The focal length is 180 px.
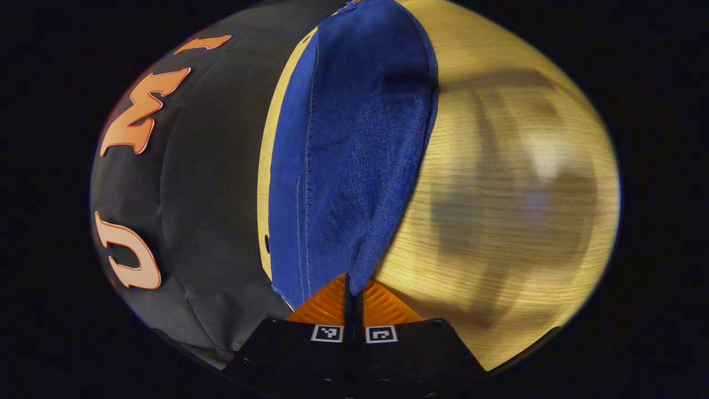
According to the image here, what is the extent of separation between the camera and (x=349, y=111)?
141 mm

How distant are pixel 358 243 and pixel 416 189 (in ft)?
0.22

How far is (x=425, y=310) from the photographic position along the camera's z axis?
0.10 m

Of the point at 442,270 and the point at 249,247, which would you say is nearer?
the point at 442,270

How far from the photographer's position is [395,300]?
0.10 m

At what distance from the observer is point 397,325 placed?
0.06m

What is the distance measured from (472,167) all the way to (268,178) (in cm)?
42.5

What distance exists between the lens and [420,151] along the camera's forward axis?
9.5cm

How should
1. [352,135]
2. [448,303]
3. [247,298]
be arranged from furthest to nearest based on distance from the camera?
[247,298] > [352,135] > [448,303]

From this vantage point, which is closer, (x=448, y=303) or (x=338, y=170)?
(x=448, y=303)

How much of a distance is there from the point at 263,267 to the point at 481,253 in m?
0.65

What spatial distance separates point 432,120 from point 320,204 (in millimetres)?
135

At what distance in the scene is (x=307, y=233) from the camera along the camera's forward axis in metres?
0.21

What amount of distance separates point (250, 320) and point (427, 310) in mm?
714

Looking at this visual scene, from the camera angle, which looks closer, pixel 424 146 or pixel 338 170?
pixel 424 146

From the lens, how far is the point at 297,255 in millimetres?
245

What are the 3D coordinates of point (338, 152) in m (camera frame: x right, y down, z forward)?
(-0.014, -0.054, 0.157)

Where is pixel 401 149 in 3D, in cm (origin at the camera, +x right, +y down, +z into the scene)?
(3.0, -3.8, 10.1)

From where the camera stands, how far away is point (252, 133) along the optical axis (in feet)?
1.59

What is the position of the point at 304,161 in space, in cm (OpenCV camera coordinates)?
(-5.9, -5.7, 20.3)

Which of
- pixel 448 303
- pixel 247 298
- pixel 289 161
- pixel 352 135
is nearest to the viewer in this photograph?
pixel 448 303

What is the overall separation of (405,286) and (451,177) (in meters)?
0.09

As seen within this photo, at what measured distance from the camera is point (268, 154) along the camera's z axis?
41.6cm
